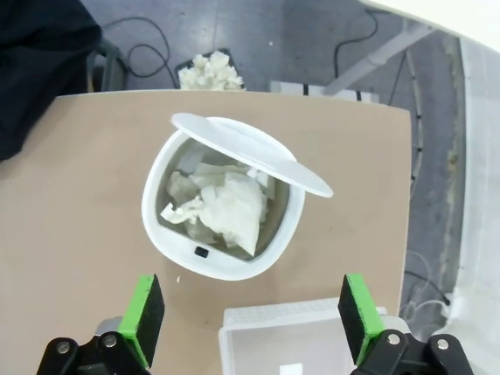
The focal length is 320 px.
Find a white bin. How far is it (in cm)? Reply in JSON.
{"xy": [204, 140], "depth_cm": 15.9}
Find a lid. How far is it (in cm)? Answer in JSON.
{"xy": [251, 151], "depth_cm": 17.2}
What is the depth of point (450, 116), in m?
1.46
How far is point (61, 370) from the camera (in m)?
0.07
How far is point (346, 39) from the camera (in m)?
1.30
